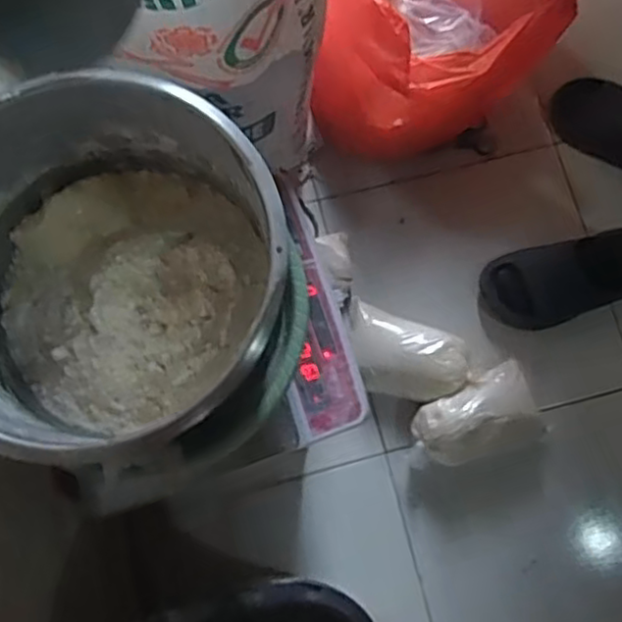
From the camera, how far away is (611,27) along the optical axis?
3.936 feet

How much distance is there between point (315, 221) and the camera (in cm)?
106.2

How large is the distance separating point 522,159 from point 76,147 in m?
0.760

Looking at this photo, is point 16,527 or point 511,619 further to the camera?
point 511,619

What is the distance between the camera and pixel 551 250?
3.319 feet

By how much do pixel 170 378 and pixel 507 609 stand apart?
27.70 inches

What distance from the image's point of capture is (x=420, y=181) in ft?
3.533

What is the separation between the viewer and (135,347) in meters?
0.590

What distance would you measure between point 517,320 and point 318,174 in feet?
1.211

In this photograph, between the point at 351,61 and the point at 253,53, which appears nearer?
the point at 253,53

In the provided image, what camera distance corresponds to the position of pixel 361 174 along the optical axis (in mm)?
1067

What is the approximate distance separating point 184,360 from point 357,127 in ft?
1.882

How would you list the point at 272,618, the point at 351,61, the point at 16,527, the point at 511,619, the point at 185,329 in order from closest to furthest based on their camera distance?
1. the point at 185,329
2. the point at 272,618
3. the point at 16,527
4. the point at 351,61
5. the point at 511,619

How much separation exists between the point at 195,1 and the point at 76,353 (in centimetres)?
31.3

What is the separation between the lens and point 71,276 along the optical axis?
23.97 inches

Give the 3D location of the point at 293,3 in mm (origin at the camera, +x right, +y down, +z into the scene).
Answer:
(-18, -321, 701)

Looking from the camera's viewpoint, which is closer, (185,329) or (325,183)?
(185,329)

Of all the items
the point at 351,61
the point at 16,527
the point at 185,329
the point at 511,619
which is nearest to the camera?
the point at 185,329

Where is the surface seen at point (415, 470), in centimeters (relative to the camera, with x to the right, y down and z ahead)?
(14.8, 22.2, 100.0)

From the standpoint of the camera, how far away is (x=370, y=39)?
901 millimetres

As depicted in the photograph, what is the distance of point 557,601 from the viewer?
41.05 inches

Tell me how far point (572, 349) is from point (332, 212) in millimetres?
424

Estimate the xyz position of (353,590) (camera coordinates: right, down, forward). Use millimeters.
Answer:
(61, 392, 1016)
